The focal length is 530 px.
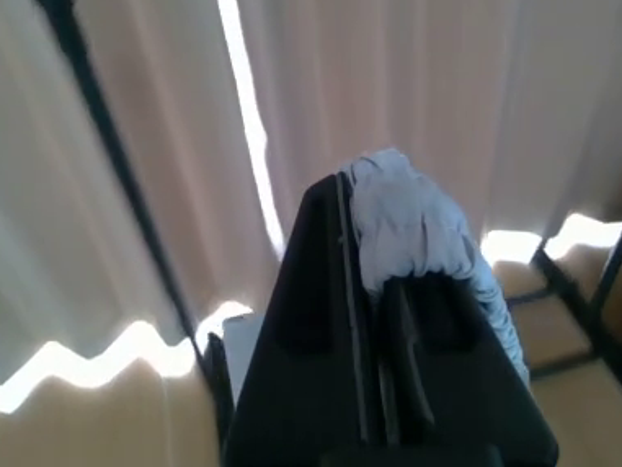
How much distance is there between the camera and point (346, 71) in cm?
81.6

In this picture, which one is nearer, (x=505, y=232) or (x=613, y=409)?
(x=613, y=409)

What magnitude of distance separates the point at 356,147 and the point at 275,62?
0.22 meters

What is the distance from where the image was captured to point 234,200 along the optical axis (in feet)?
3.04

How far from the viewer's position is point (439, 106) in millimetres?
899

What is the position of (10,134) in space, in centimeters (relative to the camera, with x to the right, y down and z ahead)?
(-42.4, -14.0, 75.6)

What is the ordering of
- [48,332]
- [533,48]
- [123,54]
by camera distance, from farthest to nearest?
[48,332]
[533,48]
[123,54]

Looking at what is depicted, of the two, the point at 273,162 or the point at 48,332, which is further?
the point at 48,332

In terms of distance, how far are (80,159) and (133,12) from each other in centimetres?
24.9

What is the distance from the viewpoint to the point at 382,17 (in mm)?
748

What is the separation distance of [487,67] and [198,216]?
21.91 inches

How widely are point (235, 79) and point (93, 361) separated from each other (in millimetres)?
699

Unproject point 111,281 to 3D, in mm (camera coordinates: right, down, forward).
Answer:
(-388, 93, 1055)

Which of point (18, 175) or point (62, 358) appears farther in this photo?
point (62, 358)

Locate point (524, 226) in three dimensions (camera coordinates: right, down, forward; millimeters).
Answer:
(473, -18, 1178)

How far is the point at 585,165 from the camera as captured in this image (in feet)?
3.51

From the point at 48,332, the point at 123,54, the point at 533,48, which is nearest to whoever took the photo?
the point at 123,54

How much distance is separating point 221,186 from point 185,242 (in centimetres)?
16.2

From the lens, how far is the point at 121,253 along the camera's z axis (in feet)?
3.26

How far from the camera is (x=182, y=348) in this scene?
112.8cm

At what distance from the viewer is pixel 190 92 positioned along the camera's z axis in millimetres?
780

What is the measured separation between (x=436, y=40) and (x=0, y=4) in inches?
23.25

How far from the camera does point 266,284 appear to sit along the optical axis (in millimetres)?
1073
